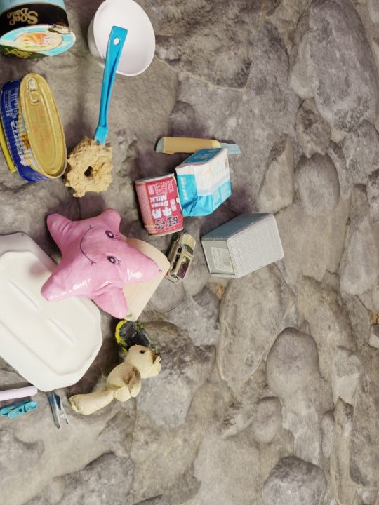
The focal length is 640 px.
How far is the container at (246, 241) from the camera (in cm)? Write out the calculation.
Edges: (206, 261), (278, 229)
Actual size across the line of sight ≈ 14.2 cm
Size in the image = √((278 - 206)² + (261 - 229)²) = 79 px
Distance from the camera = focal length × actual size / size in the image = 640 × 14.2 / 79 = 115.0 cm
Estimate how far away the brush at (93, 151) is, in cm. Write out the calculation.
Edges: (113, 26), (96, 192)
Actual size across the line of sight ≈ 25.0 cm
Size in the image = √((113 - 96)² + (192 - 26)²) = 167 px
Distance from the camera = focal length × actual size / size in the image = 640 × 25.0 / 167 = 95.8 cm
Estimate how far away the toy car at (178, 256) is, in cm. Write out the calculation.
Edges: (188, 233), (169, 279)
Actual size across the line of sight ≈ 8.6 cm
Size in the image = √((188 - 169)² + (279 - 233)²) = 50 px
Distance from the camera = focal length × actual size / size in the image = 640 × 8.6 / 50 = 110.1 cm
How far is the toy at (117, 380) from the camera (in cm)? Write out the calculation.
Edges: (79, 414), (154, 351)
Actual size across the line of sight ≈ 15.0 cm
Size in the image = √((154 - 79)² + (414 - 351)²) = 98 px
Distance from the camera = focal length × actual size / size in the image = 640 × 15.0 / 98 = 98.0 cm
